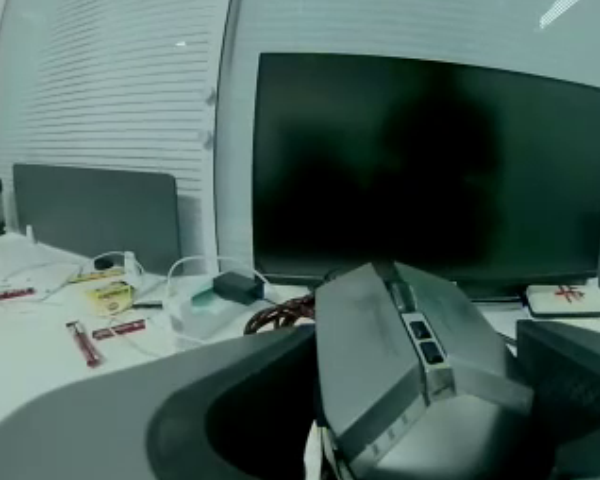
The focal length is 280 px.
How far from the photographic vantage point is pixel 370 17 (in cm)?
47.2

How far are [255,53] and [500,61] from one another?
534mm

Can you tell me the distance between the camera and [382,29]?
0.471 meters

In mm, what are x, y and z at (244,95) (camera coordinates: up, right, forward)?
(302, -136, 599)

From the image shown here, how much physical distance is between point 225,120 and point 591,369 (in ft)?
2.277

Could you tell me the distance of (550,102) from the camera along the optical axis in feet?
0.965

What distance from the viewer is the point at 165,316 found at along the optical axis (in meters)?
0.537

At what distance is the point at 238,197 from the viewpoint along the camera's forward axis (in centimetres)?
66.2

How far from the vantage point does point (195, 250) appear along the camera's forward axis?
0.719 m

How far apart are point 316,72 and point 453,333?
0.409 m

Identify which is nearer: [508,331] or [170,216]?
[508,331]

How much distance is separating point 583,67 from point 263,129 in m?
0.697

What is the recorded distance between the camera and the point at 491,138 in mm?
338

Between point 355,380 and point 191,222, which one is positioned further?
point 191,222

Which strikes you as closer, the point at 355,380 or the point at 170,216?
the point at 355,380

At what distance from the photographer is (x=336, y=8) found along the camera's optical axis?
489 millimetres

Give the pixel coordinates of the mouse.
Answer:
(429, 439)

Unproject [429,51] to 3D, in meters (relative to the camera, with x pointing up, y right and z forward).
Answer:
(0.380, 0.234, 0.454)
